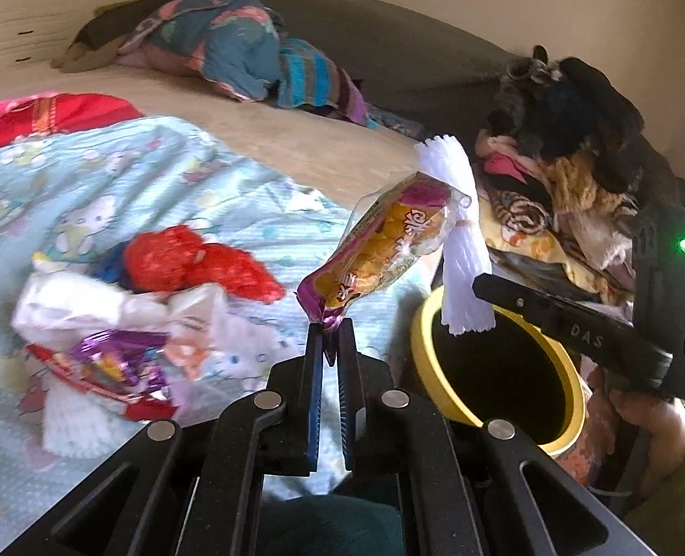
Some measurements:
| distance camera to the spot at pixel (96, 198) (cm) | 33.2 |
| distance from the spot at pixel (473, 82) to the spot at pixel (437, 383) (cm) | 151.9 |
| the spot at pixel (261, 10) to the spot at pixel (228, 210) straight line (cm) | 98.7 |
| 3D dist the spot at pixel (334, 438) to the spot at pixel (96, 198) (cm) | 38.4 |
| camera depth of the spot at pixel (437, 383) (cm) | 30.4 |
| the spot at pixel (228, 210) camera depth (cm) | 41.8 |
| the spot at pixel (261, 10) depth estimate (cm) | 89.4 |
